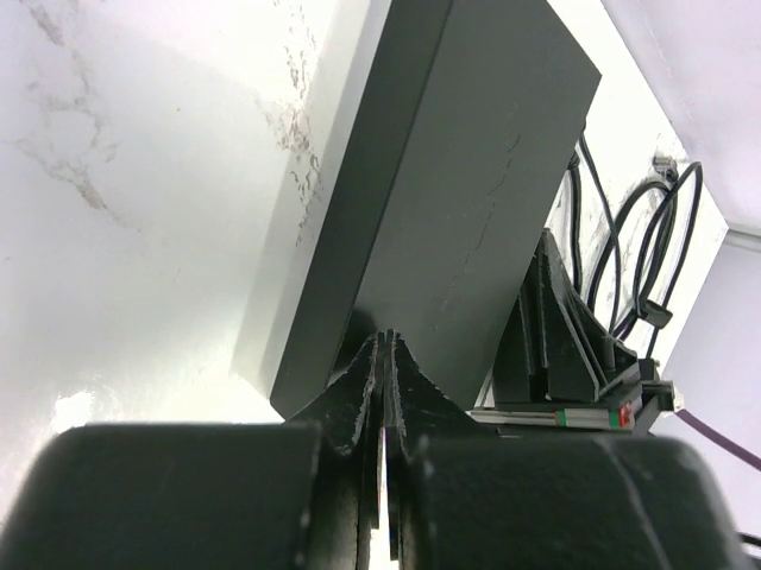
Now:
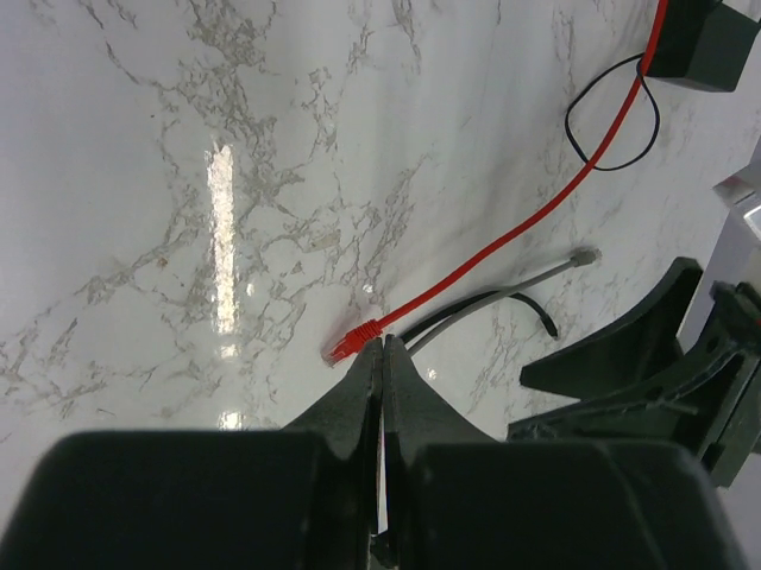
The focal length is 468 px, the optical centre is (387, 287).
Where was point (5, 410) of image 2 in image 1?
out of view
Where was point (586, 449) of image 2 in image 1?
on the gripper
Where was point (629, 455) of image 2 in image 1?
on the gripper
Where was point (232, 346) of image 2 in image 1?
out of view
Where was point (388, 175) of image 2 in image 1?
out of view
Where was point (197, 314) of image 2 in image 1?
out of view
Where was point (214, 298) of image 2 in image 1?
out of view
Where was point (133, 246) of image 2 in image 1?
out of view
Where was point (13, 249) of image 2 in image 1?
out of view
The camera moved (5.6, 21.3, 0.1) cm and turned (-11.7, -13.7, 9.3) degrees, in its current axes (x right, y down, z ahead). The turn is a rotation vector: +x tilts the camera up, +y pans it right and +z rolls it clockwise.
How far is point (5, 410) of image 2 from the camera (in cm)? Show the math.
Match in image 1: out of view, so can't triangulate
Depth ≈ 21.4 cm
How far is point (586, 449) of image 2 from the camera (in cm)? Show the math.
Match in image 1: it moves with the camera, so can't triangulate
Depth ≈ 3.3 cm
